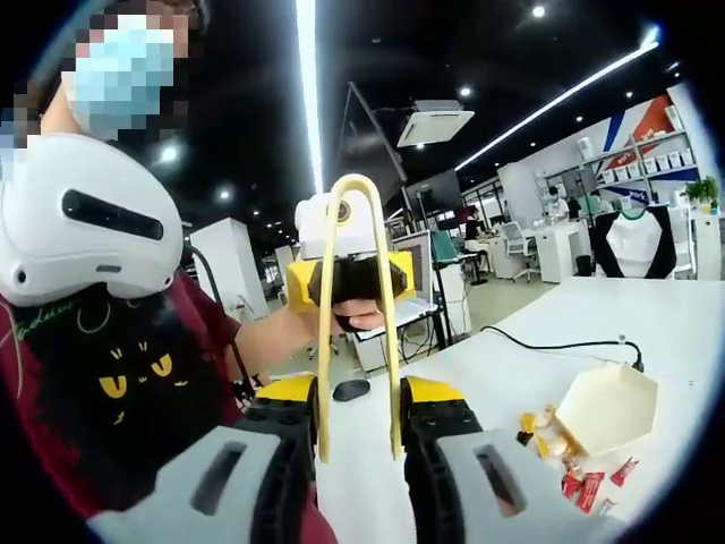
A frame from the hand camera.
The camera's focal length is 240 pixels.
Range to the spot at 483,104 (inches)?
100.6 in

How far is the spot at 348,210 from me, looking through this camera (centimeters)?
21.2 cm

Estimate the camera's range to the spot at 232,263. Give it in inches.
164.2 in

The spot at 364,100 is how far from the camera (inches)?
21.6 in

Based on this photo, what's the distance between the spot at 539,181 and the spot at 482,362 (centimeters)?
548.6 cm

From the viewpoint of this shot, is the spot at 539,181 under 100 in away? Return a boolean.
false

